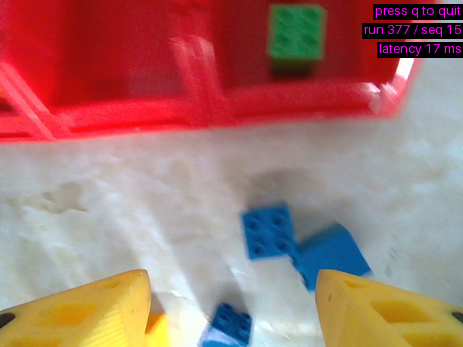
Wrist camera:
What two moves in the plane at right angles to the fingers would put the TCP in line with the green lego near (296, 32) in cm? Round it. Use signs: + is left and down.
-4, -8
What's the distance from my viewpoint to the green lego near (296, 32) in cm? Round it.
18
